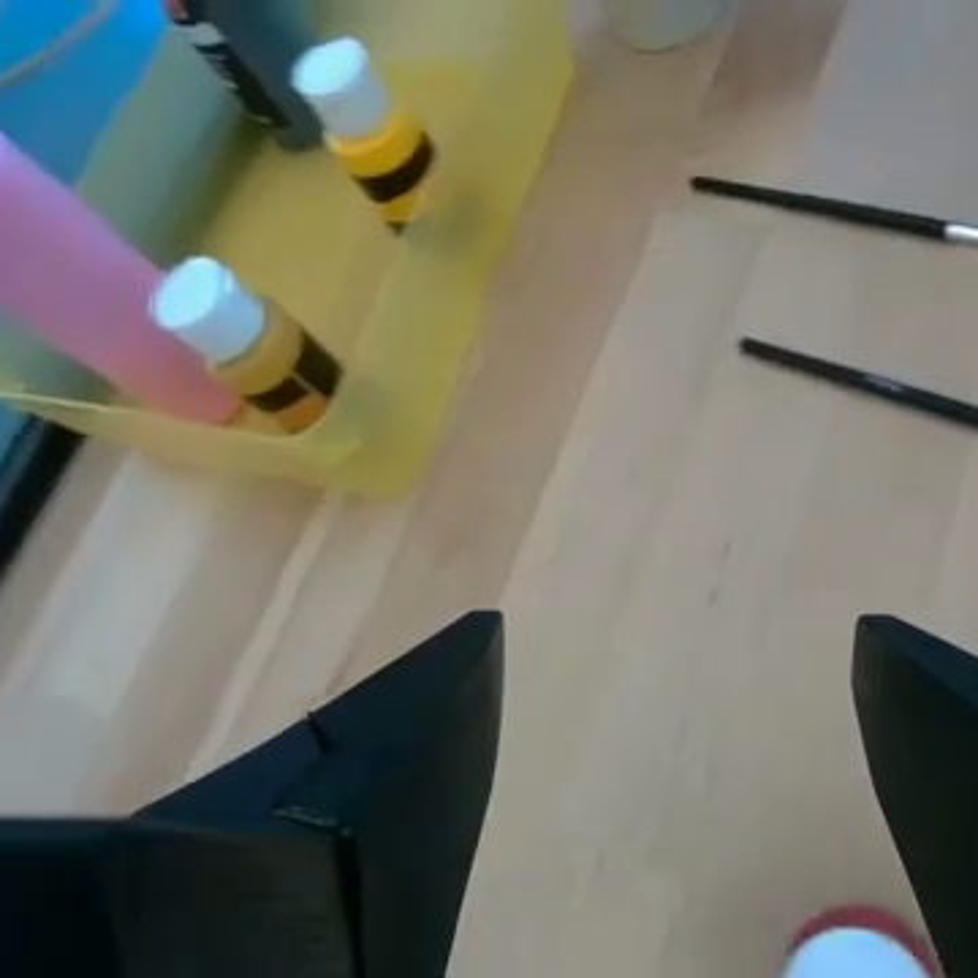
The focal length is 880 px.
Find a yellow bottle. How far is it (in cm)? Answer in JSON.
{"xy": [378, 139], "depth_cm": 31.9}
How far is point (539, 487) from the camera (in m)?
0.33
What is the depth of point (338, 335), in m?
0.39
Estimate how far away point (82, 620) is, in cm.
37.1
